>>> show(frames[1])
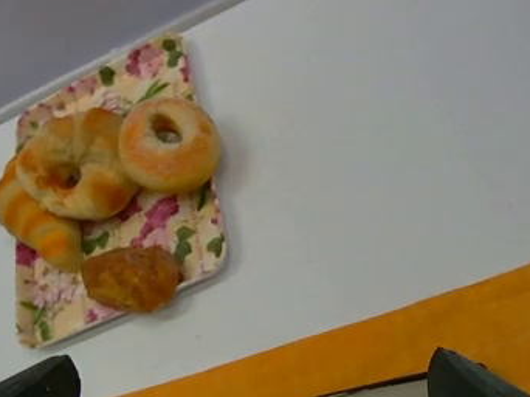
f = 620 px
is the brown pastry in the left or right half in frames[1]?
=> left
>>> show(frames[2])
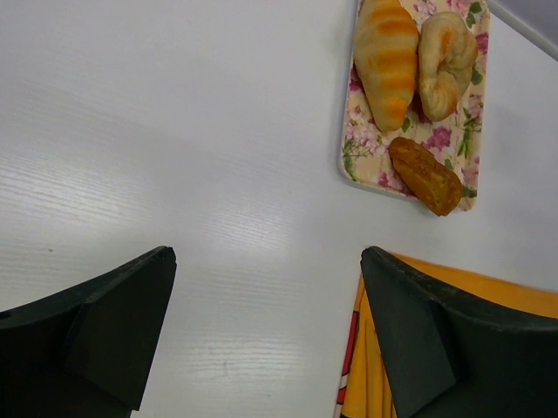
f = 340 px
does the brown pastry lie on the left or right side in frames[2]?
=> right
